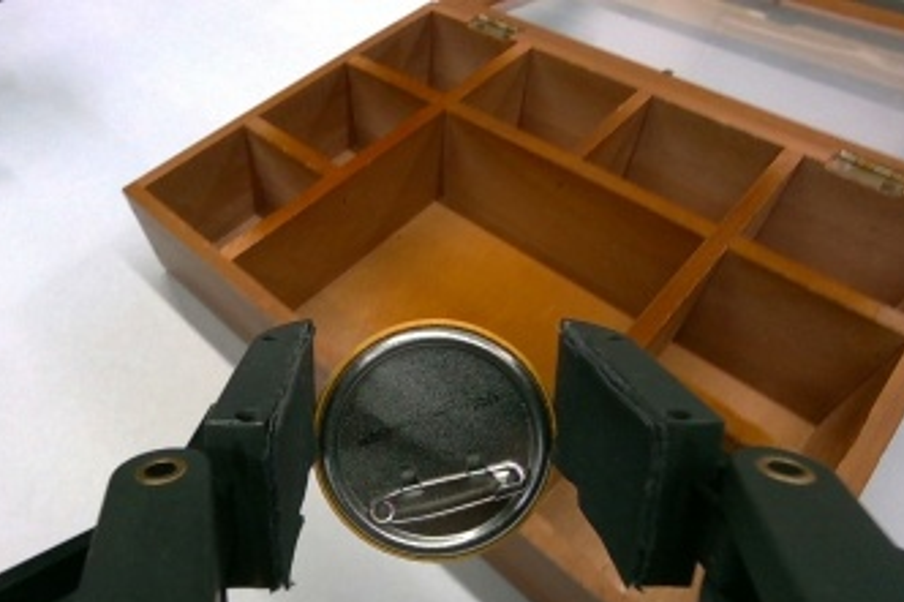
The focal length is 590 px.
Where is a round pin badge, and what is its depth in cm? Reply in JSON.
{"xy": [437, 439], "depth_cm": 9.4}
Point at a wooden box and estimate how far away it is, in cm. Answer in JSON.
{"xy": [573, 178], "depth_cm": 22.9}
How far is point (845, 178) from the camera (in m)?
0.22
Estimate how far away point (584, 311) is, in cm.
24.9
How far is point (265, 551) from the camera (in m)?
0.07
